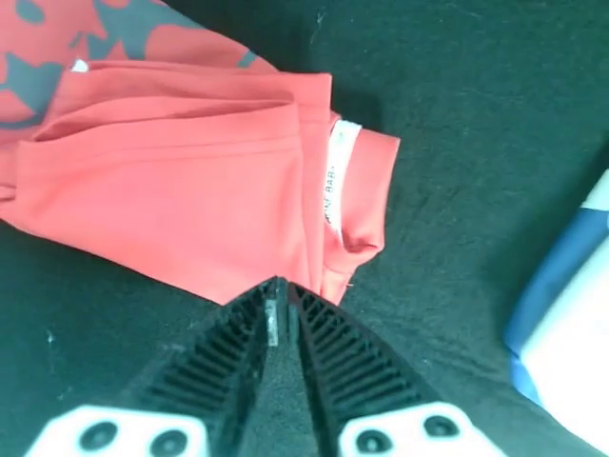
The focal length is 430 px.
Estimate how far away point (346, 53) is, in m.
0.195
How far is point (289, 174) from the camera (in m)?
0.172
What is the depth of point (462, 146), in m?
0.208
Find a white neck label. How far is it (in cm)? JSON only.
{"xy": [335, 177], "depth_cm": 17.7}
